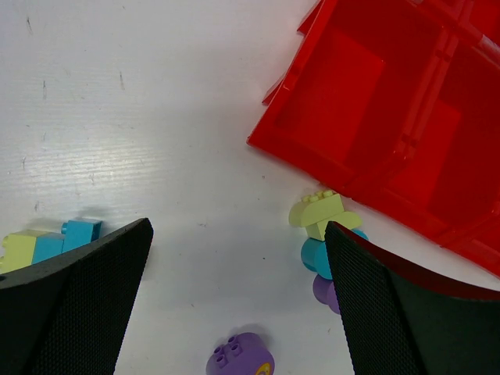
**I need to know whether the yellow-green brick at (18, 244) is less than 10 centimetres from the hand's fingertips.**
nope

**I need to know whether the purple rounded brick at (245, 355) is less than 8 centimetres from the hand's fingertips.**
nope

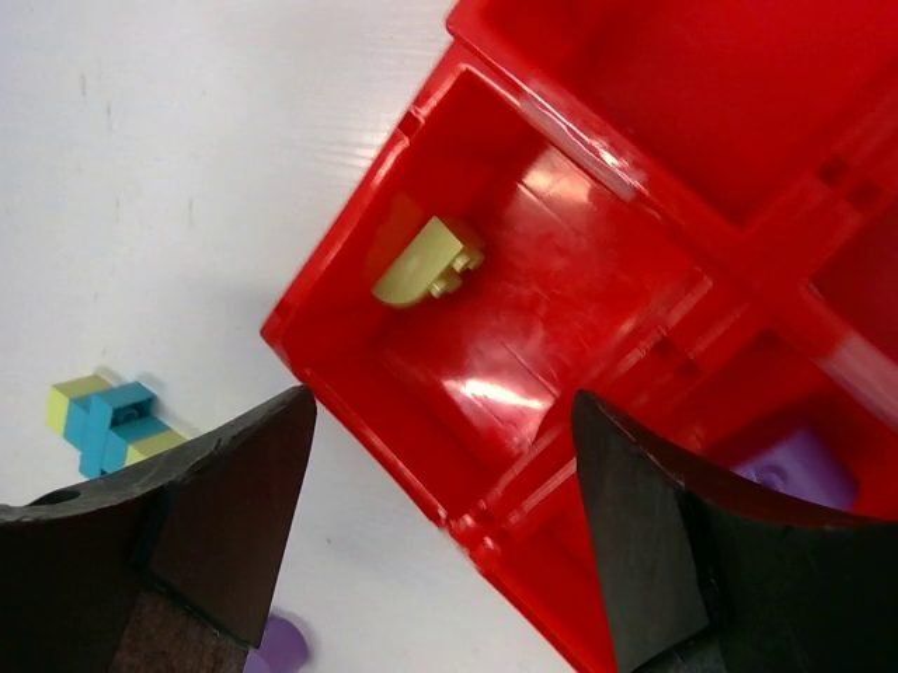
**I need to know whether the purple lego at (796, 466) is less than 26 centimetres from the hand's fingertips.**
yep

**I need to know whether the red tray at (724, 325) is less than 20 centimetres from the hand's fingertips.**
yep

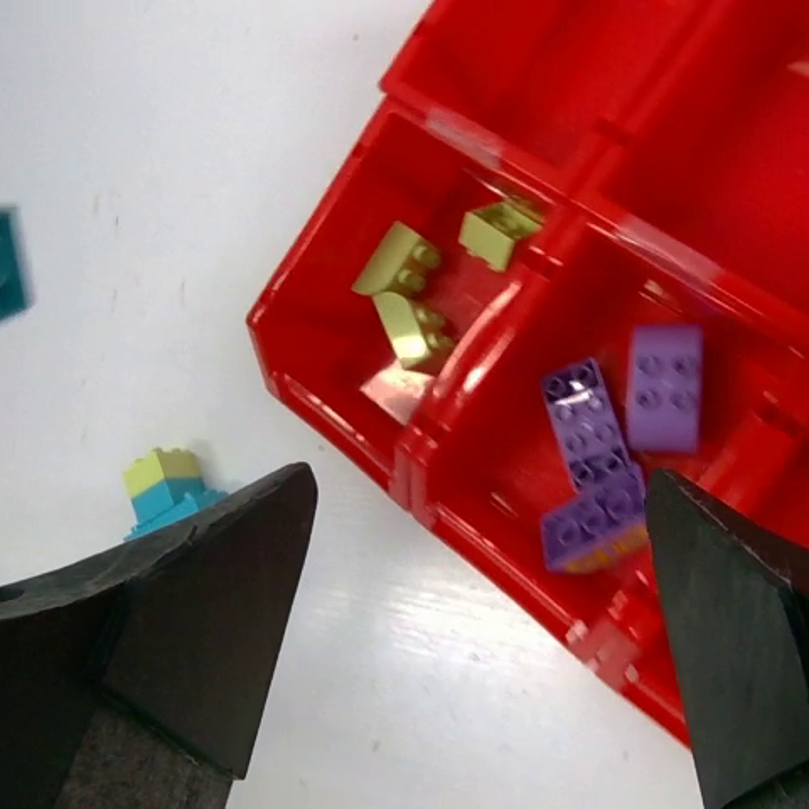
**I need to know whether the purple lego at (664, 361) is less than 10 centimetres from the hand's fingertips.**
nope

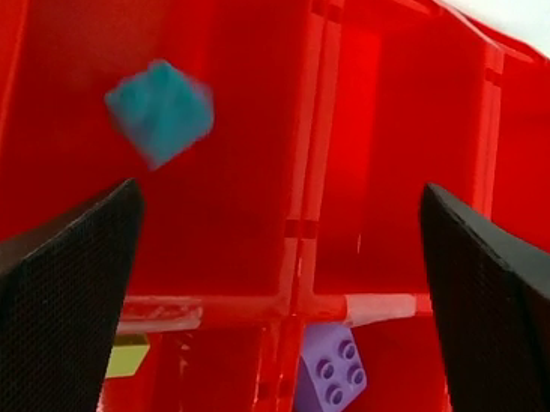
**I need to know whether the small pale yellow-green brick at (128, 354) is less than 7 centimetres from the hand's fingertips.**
nope

